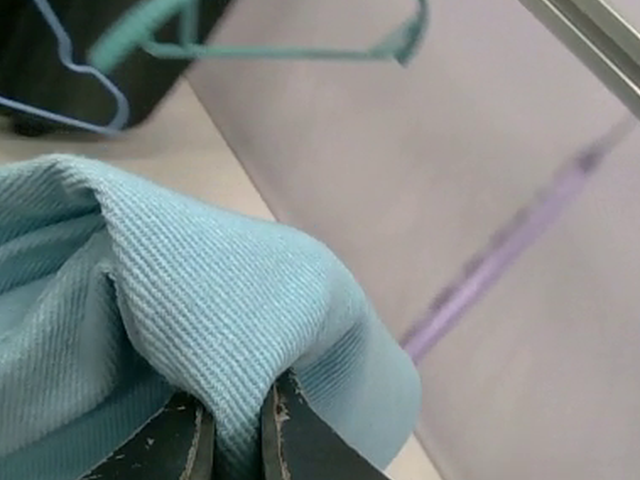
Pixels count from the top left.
[request] Give me the range from the camera to the point at (384,109). Measure in mm. No need to be exact.
[reply] 864
[request] Depth to the point at (142,284), please. Measure in mm. No need to be exact.
[reply] 112
[request] The point at (240,316) is it farther from camera than the point at (222,16)? Yes or no?
[reply] no
